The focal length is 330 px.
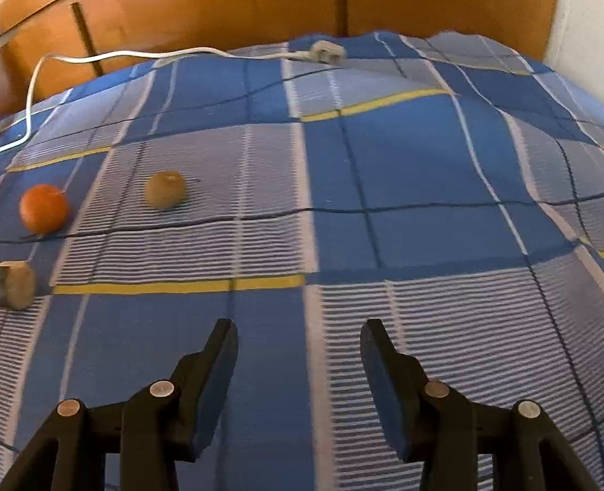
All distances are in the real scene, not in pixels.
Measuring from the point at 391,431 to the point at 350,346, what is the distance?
7.0 centimetres

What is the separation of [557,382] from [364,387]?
102mm

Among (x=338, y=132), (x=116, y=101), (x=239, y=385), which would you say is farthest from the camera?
(x=116, y=101)

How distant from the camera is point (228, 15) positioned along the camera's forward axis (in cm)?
36.5

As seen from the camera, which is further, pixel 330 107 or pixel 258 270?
pixel 330 107

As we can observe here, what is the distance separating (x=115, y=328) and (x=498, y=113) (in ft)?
0.990

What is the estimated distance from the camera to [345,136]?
0.241 m

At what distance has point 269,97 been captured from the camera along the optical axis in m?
0.274

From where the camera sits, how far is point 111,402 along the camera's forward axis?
0.125 meters

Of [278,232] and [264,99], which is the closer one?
[278,232]

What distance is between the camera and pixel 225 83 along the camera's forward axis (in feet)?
0.959

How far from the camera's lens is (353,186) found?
20.6 centimetres

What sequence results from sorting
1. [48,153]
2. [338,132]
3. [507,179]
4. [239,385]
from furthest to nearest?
[48,153]
[338,132]
[507,179]
[239,385]

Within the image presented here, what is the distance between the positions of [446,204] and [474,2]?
413 millimetres

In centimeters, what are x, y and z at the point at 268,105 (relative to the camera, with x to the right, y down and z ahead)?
(-3.0, -12.6, 27.3)

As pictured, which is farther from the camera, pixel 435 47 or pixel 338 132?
pixel 435 47

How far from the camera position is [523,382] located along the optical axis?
11.9cm

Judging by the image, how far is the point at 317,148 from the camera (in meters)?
0.233

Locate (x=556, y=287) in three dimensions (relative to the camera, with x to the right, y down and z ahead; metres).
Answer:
(0.148, 0.025, 0.146)

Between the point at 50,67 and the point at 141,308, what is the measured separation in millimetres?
513

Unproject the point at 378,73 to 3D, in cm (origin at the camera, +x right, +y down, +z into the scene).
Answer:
(6.8, -14.9, 25.1)

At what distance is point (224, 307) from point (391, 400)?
10.4cm

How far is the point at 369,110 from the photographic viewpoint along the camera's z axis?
245mm
